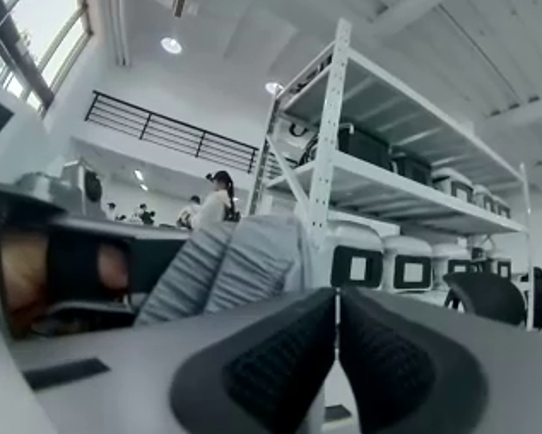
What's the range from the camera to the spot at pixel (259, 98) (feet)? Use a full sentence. In this image, the depth of the spot at pixel (259, 98) is roughly 19 ft.
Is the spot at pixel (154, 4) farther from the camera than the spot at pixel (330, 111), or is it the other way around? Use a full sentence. Between the spot at pixel (154, 4) and the spot at pixel (330, 111), the one lying at greater depth is the spot at pixel (154, 4).
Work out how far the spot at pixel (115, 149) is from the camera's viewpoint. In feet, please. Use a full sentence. The spot at pixel (115, 149) has a depth from the camera of 19 ft.
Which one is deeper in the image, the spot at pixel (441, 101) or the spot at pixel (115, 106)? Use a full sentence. Depth comparison of the spot at pixel (115, 106) and the spot at pixel (441, 101): the farther is the spot at pixel (115, 106).
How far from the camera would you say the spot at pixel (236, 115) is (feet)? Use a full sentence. The depth of the spot at pixel (236, 115) is 20 ft.
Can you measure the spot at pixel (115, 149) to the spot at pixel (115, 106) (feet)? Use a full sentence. The real-world distance between the spot at pixel (115, 149) and the spot at pixel (115, 106) is approximately 4 ft.
